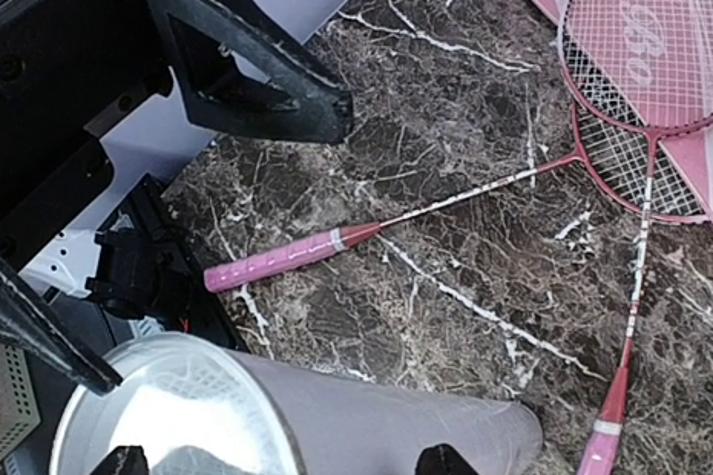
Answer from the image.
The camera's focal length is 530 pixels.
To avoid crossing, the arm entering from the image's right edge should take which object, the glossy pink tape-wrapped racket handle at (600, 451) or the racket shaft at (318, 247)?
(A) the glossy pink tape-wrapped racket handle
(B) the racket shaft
A
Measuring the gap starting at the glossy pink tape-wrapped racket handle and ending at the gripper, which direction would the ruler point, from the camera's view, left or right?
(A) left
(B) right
A
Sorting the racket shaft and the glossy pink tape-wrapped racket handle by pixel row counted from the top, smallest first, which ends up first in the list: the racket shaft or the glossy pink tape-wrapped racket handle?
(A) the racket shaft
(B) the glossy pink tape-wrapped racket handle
A
